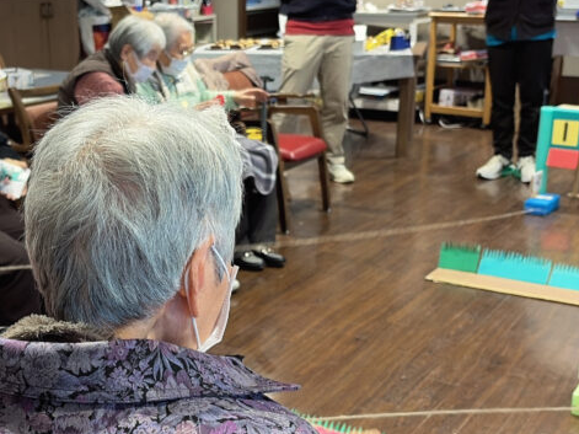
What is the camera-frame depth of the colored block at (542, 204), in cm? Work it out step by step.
Edge pixels: (523, 205), (559, 204)
Actual size across the line of sight ≈ 18.9 cm
Apparent size = sqrt((559 - 523)^2 + (205 - 204)^2) = 36 px
Focal length ≈ 920 px
Distance = focal length * actual size / apparent size = 920 * 18.9 / 36 = 483.0 cm
